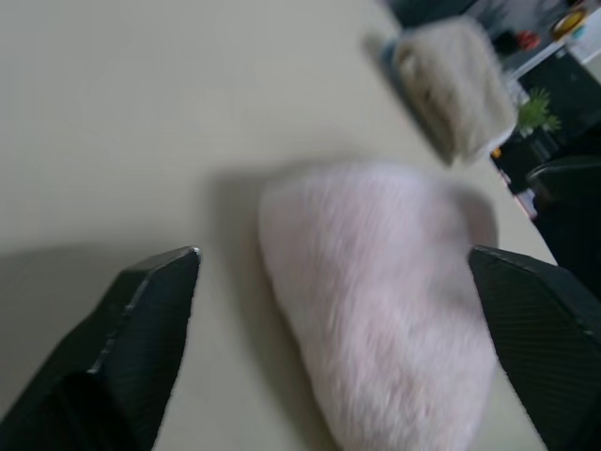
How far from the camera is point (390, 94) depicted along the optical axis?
45.4 cm

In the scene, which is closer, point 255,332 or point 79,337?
point 79,337

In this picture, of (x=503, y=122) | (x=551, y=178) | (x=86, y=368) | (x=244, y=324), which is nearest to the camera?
(x=86, y=368)

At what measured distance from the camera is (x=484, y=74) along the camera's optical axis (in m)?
0.469

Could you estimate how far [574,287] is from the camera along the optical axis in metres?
0.069

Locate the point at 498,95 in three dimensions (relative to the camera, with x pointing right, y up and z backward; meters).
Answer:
(0.253, 0.168, -0.470)

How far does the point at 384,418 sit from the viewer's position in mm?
119

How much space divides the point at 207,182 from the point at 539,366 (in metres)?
0.129

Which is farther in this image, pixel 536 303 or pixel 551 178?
pixel 551 178

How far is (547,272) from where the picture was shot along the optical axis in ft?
0.242

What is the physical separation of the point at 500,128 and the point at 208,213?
0.445 meters

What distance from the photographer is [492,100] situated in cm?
46.4

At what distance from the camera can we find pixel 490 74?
1.544 feet

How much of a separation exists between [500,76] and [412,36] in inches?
5.48

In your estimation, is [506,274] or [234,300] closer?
[506,274]

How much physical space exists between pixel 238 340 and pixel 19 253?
7.0 centimetres

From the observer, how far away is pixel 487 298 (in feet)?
0.300

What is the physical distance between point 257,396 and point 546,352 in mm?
87

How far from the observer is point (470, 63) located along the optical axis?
0.463 meters

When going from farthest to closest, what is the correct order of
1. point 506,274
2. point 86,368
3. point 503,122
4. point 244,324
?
point 503,122, point 244,324, point 506,274, point 86,368

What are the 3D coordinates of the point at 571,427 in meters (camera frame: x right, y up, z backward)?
(0.047, -0.035, -0.063)

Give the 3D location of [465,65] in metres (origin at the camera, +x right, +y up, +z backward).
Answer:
(0.206, 0.201, -0.458)

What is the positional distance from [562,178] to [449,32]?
358 mm
